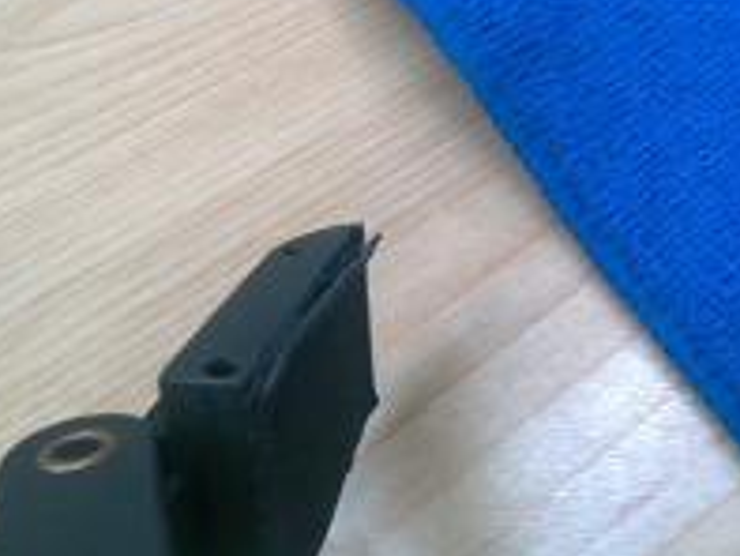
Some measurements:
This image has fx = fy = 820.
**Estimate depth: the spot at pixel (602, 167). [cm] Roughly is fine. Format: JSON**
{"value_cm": 11}

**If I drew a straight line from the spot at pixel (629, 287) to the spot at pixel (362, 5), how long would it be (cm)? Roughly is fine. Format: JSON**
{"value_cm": 8}

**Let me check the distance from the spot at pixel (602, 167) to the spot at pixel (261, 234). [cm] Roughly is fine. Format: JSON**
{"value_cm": 6}

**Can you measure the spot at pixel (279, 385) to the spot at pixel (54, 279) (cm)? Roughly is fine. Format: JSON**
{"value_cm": 8}

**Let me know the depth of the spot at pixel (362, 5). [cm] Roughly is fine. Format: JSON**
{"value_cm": 15}

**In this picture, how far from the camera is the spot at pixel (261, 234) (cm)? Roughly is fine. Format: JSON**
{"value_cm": 14}

